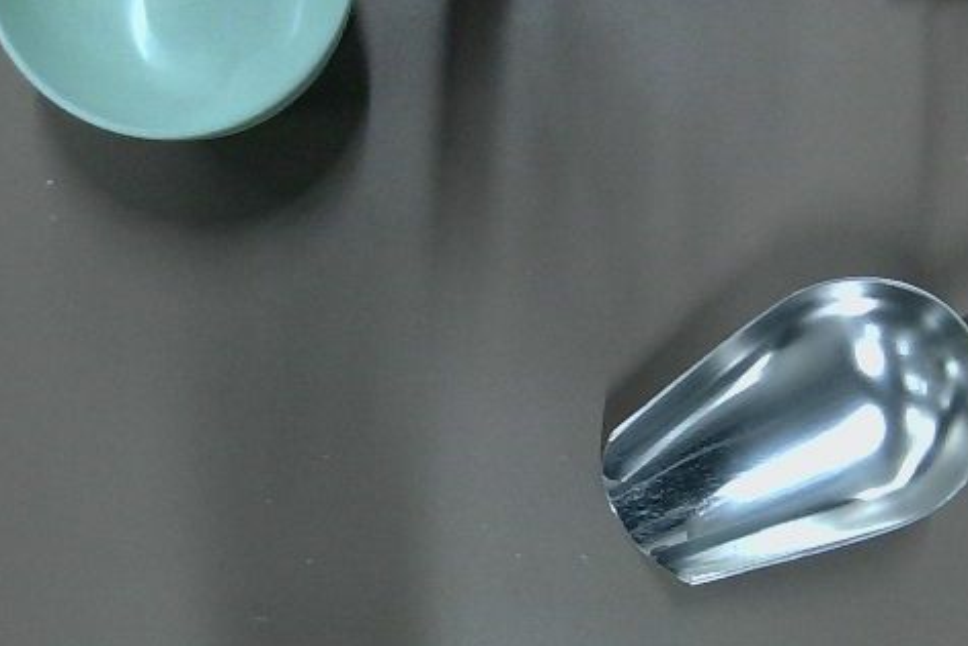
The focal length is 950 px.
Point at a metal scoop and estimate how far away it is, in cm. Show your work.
Pixel: (837, 421)
Edge pixels: (861, 280), (929, 512)
Apparent size = √((929 − 861)² + (512 − 280)²) = 242 px
Real size ≈ 9.1 cm
Depth = focal length × real size / apparent size = 950 × 9.1 / 242 = 35.7 cm
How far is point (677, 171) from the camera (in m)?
0.386
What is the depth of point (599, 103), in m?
0.385
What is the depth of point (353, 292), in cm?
39.1
